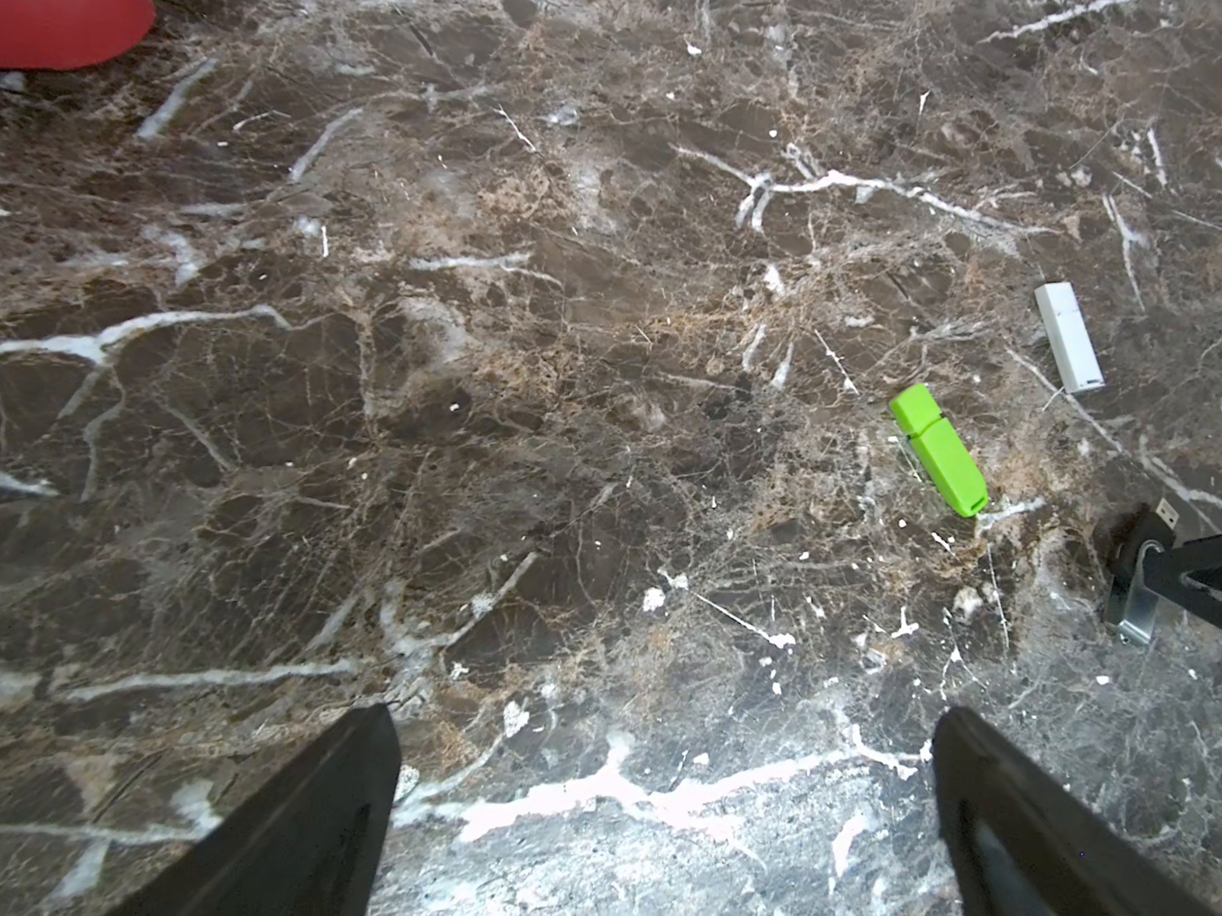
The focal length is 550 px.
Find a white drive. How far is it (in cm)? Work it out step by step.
Pixel: (1058, 300)
Opposite edges: (1051, 283), (1085, 390)
Span in the image = sqrt((1085 - 1051)**2 + (390 - 283)**2) = 112 px
Physical span ~ 5.6 cm
Distance from the camera = focal length * physical span / span in the image = 550 * 5.6 / 112 = 27.5 cm
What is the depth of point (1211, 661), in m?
0.273
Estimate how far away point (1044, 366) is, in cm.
28.9
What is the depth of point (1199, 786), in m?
0.255
